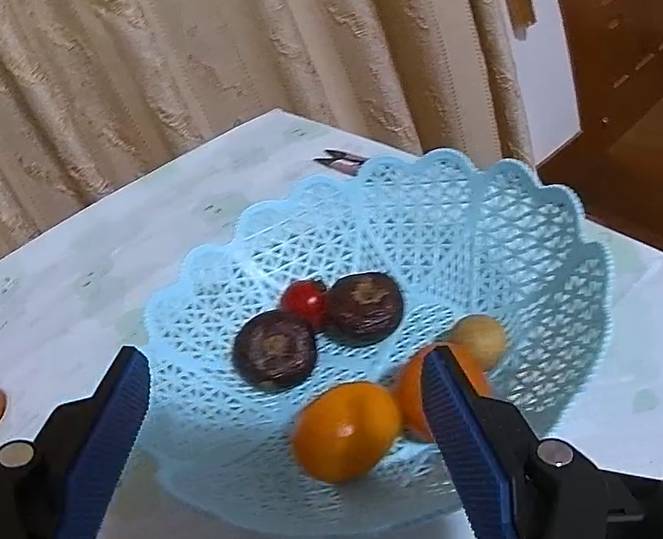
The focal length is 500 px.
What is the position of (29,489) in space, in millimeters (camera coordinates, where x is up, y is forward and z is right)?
(-38, 65, -48)

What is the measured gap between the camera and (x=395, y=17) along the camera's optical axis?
0.82 metres

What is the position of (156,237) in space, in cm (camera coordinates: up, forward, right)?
(2.8, 43.3, -15.9)

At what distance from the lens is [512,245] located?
232mm

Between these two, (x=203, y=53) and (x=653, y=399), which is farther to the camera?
(x=203, y=53)

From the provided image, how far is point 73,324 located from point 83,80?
50.4 cm

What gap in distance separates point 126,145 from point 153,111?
0.11m

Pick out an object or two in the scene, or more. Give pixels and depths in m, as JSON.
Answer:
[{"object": "blue basket", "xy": [449, 215], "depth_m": 0.264}]

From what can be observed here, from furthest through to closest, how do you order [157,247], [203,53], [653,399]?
[203,53]
[157,247]
[653,399]

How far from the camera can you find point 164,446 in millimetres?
183

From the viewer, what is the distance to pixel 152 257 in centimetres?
40.8

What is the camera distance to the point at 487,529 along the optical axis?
7.4cm

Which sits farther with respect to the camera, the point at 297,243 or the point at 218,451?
the point at 297,243

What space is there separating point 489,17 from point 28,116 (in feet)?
2.78

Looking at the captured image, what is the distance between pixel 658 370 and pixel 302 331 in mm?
166

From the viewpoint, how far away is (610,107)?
4.793ft

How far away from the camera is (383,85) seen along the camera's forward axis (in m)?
0.85

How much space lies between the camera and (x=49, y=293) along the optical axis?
0.42 m
